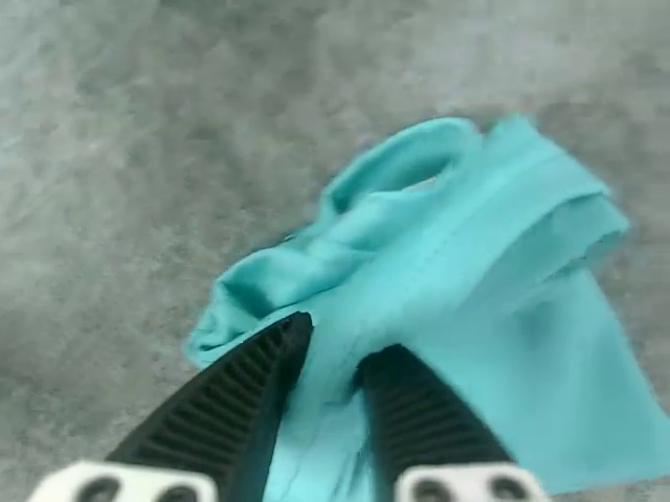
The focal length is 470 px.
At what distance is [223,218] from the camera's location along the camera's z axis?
0.165m

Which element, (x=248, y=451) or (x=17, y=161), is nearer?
(x=248, y=451)

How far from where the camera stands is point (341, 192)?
158mm

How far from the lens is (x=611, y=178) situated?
0.528ft

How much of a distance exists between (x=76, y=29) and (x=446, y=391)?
0.485 ft

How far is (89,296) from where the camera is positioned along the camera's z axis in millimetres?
177

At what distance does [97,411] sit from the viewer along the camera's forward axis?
19.7 cm

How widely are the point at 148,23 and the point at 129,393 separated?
0.459 ft

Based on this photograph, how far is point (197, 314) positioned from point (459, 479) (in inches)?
5.13

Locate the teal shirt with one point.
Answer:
[470,263]

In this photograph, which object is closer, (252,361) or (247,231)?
(252,361)

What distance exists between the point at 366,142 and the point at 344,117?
0.011 m

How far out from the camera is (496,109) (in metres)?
0.152

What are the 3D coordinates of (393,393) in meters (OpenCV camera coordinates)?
(0.010, 0.030, 0.101)

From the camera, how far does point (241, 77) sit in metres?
0.148

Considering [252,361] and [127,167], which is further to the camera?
[127,167]

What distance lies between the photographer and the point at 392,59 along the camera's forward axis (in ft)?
0.480

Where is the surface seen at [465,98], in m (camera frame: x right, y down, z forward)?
(0.038, -0.049, 0.151)
